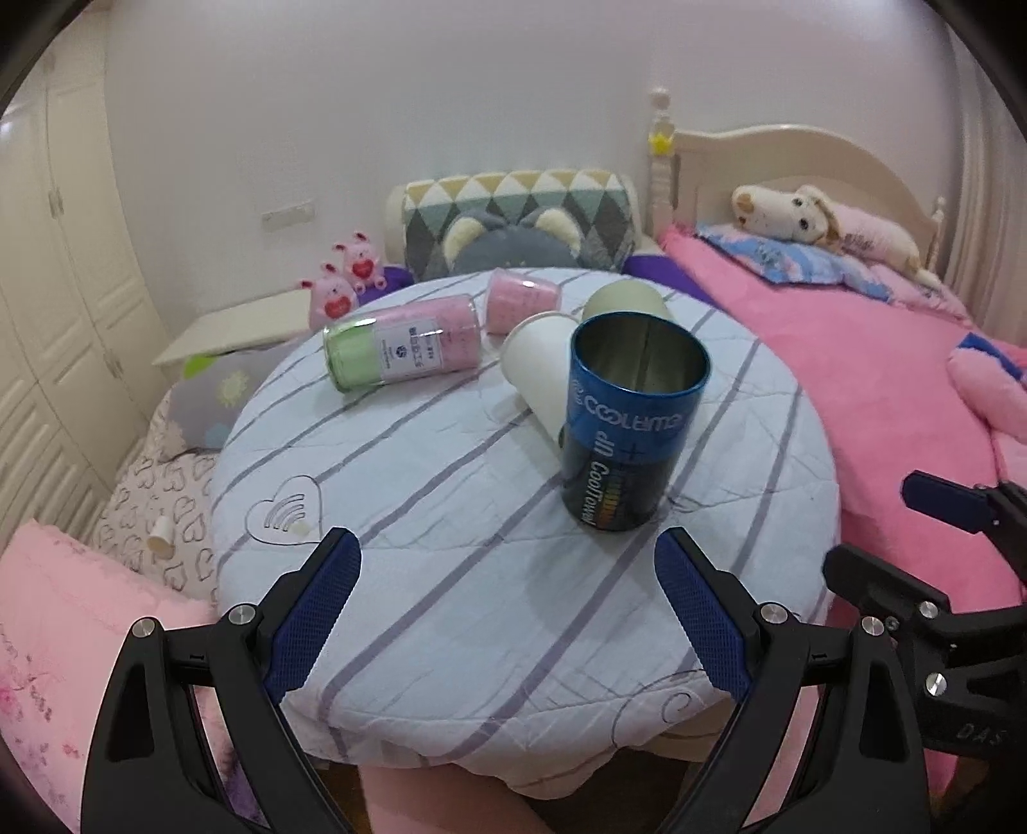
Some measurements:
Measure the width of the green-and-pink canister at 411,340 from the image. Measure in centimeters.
6.3 cm

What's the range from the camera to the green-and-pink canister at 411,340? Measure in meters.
0.312 m

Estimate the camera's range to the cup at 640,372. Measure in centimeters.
20.3 cm

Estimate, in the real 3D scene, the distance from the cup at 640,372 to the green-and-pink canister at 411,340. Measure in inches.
7.4 in

